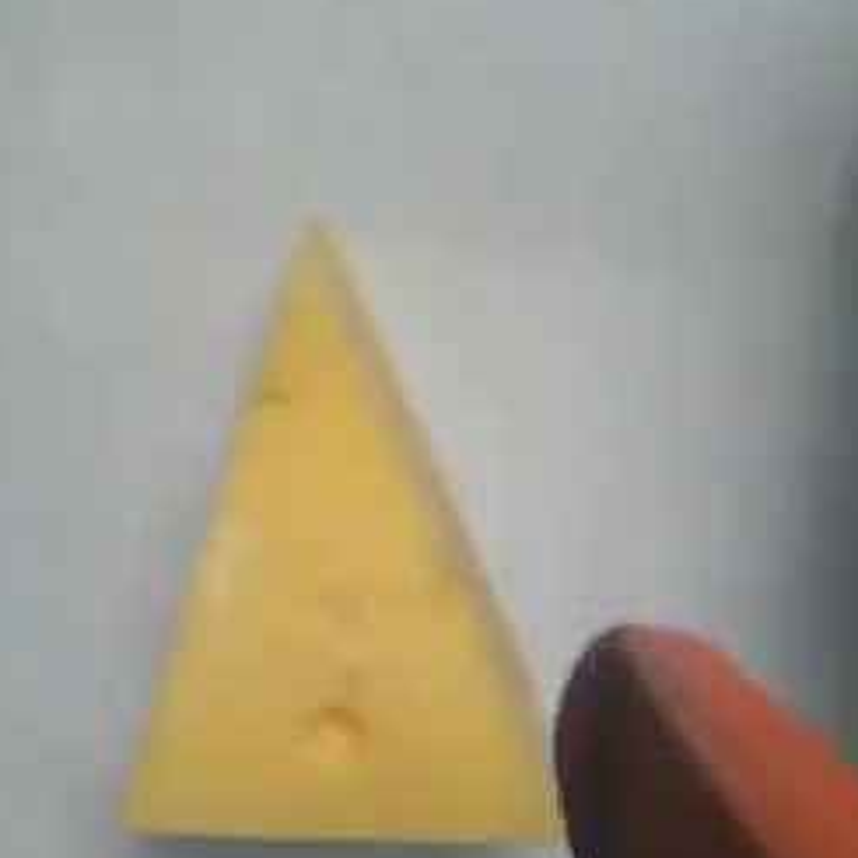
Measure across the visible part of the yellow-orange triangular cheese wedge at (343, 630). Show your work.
Actual span ≈ 6.6 cm
Edge pixels: (339, 843), (350, 275)
Apparent span = sqrt((350 - 339)^2 + (843 - 275)^2) = 568 px
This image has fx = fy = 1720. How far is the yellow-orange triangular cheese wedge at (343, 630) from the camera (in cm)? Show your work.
Distance = focal length * actual span / apparent span = 1720 * 6.6 / 568 = 20.0 cm
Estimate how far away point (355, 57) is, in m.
0.21
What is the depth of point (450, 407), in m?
0.22
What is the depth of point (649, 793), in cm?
10.5
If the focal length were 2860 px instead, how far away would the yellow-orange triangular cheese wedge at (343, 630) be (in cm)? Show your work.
Distance = focal length * actual span / apparent span = 2860 * 6.6 / 568 = 33.2 cm
